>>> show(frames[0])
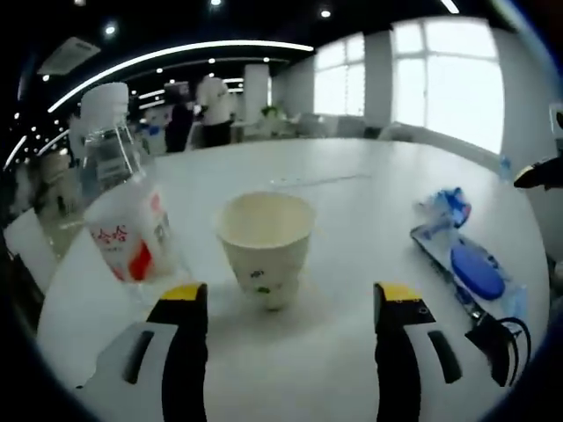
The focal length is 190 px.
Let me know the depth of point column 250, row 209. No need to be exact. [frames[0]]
14 cm.

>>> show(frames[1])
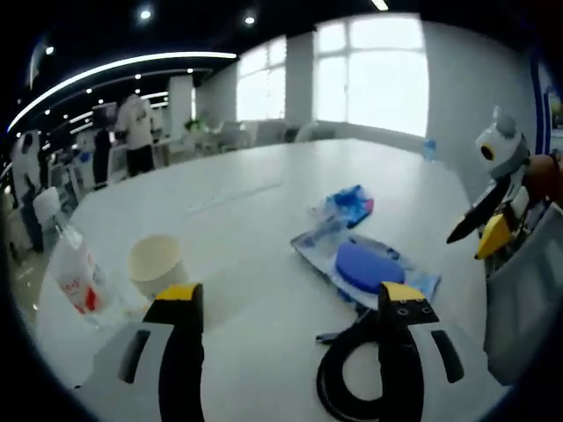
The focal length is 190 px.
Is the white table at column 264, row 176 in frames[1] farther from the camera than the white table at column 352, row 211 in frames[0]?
Yep.

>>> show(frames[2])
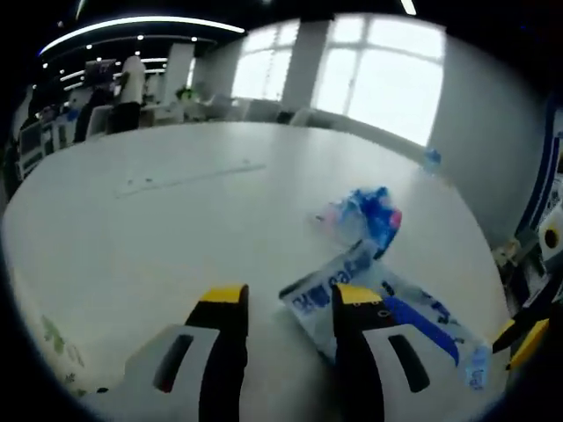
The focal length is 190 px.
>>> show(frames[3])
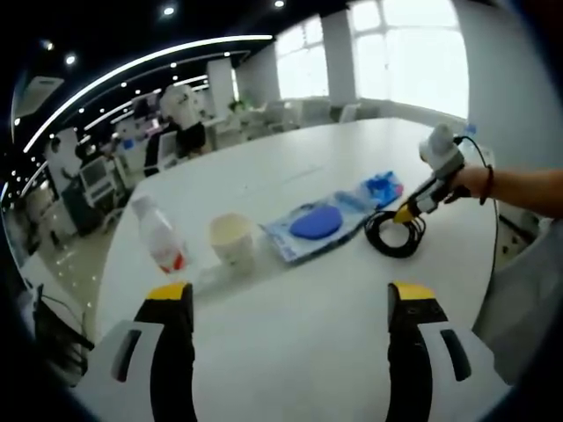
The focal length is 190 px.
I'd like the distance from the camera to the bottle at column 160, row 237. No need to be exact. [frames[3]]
19 cm.

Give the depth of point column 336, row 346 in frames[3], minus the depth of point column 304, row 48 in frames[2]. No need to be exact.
-201 cm.

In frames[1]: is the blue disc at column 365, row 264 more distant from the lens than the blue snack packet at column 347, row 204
Nope.

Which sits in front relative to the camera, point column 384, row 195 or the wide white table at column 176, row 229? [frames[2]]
The wide white table at column 176, row 229.

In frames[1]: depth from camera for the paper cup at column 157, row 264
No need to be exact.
14 cm.

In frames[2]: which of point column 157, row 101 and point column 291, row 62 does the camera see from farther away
Point column 157, row 101.

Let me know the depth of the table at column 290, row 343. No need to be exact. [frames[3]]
18 cm.

